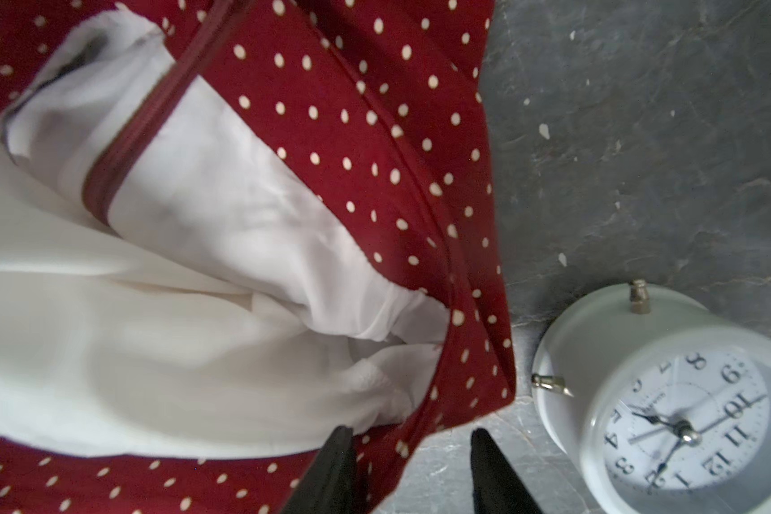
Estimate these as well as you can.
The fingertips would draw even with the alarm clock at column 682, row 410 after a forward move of 1.8 centimetres.
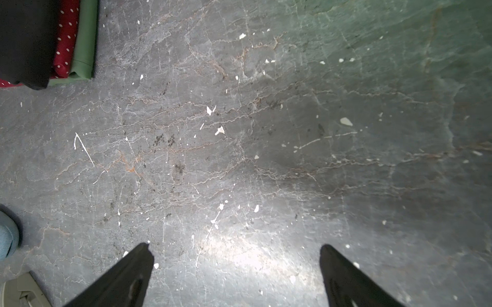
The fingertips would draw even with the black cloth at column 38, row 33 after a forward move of 18.1 centimetres.
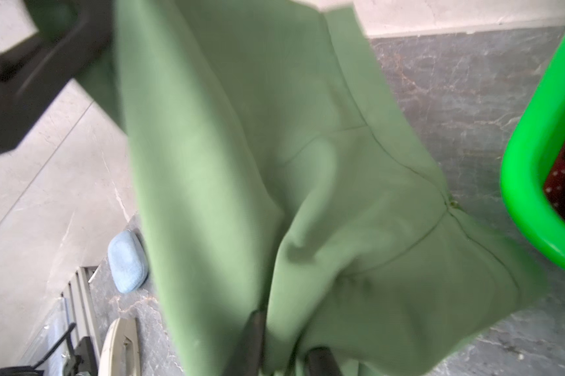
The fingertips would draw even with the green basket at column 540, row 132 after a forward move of 8.1 centimetres.
